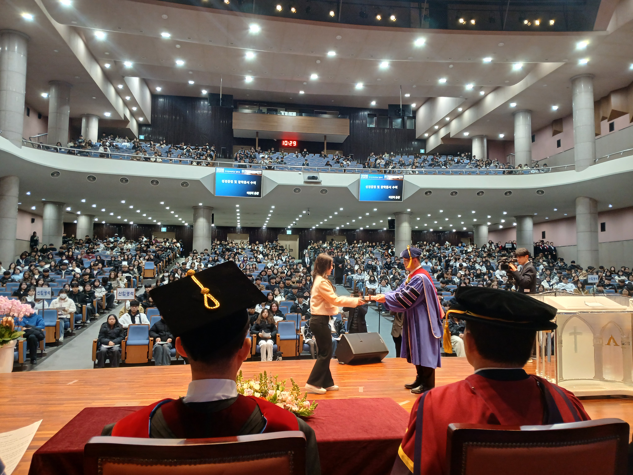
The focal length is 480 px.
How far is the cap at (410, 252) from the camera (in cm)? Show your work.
Opposite edges: (401, 252), (421, 254)
Physical span ≈ 25.2 cm
Span in pixels = √((421 − 401)² + (254 − 252)²) = 20 px
Depth = focal length × physical span ÷ span in pixels = 480 × 25.2 ÷ 20 = 604.8 cm
